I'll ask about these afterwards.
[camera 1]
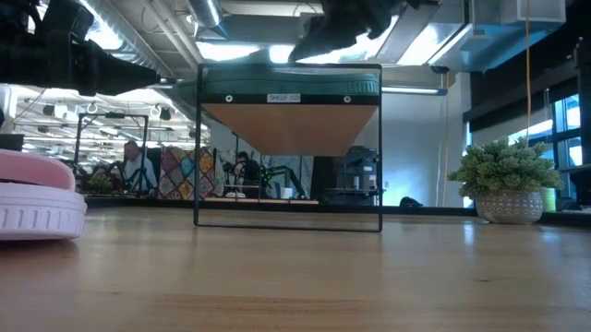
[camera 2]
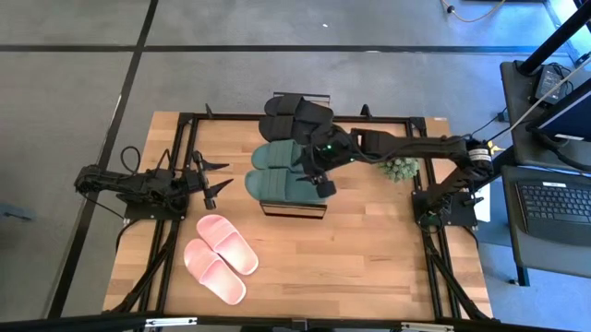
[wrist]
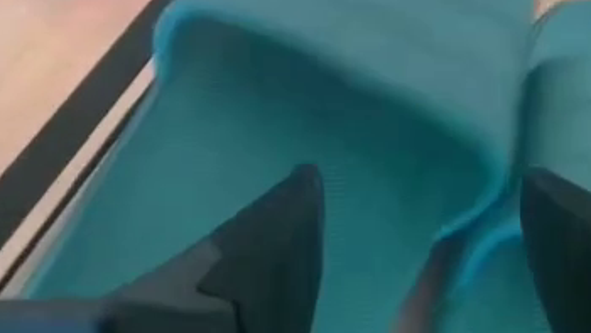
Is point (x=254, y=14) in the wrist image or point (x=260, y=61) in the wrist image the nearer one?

Point (x=254, y=14) in the wrist image

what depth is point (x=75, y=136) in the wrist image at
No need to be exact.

6 inches

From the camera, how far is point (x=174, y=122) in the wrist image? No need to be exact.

6 inches

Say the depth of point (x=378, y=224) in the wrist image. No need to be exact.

6 inches

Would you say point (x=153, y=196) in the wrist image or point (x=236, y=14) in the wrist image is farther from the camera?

Point (x=153, y=196) in the wrist image

